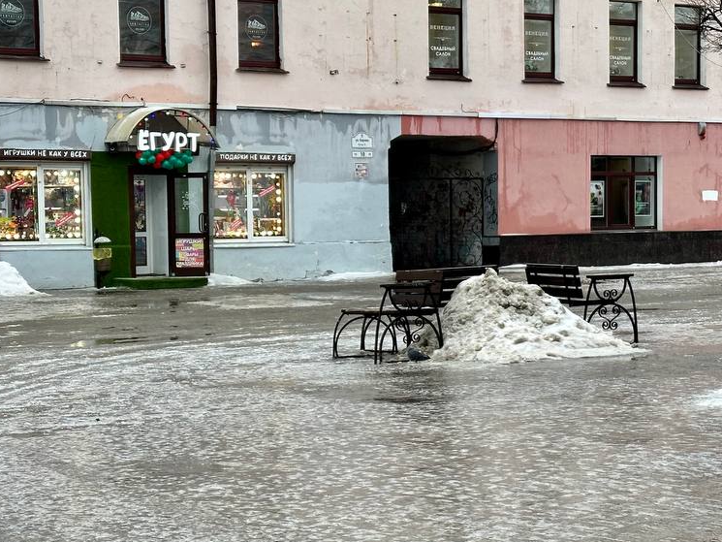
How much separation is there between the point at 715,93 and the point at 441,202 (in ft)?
26.0

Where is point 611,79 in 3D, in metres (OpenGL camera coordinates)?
(6.13, 4.70, -35.42)

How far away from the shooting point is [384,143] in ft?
106

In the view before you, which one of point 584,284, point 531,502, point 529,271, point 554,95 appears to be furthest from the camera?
point 554,95

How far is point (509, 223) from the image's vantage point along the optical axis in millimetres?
33823

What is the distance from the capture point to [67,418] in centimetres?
1112

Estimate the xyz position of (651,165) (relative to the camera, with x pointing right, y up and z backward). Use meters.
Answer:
(7.29, 2.65, -36.16)

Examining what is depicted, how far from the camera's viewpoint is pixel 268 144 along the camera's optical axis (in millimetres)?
30731

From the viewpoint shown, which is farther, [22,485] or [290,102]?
[290,102]

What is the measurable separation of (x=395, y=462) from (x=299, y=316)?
1264cm

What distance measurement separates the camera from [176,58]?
29.6 meters

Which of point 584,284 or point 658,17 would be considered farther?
point 658,17

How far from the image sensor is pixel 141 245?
29838mm

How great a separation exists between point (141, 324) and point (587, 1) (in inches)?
717

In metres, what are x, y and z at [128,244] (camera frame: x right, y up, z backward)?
(-4.65, 0.52, -29.31)

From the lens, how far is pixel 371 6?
3184 cm

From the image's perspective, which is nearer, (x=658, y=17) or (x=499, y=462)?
(x=499, y=462)

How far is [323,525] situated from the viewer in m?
7.14

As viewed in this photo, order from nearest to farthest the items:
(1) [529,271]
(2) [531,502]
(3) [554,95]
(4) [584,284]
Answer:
(2) [531,502]
(1) [529,271]
(4) [584,284]
(3) [554,95]

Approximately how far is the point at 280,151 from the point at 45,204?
5.17 m

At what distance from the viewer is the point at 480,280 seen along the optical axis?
1540 centimetres

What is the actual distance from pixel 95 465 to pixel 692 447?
3.74 m

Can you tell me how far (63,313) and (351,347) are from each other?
7.66m
